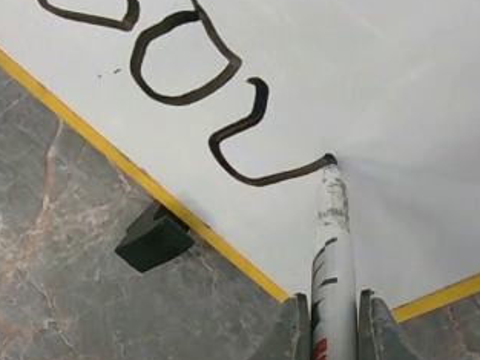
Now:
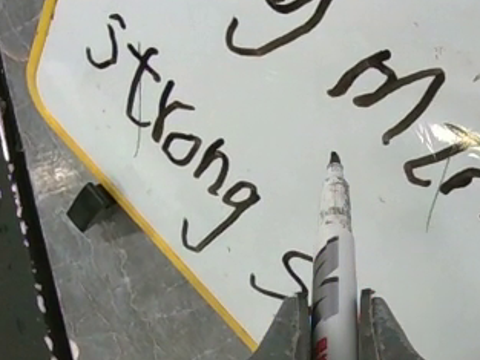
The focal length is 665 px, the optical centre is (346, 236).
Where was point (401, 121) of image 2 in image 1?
out of view
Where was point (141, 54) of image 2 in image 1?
out of view
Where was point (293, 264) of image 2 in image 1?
out of view
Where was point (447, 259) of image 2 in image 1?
out of view
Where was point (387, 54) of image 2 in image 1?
out of view
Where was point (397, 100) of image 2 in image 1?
out of view
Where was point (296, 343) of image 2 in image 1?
on the gripper
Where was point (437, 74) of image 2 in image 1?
out of view
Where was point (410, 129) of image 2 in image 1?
out of view
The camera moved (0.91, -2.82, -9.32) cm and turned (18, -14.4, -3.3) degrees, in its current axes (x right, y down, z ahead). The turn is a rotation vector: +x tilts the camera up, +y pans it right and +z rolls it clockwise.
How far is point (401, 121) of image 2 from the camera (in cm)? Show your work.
In image 1: out of view, so can't triangulate
Depth by eye ~ 22.1 cm
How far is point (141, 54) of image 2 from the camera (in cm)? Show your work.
In image 1: out of view, so can't triangulate
Depth by eye ~ 27.3 cm
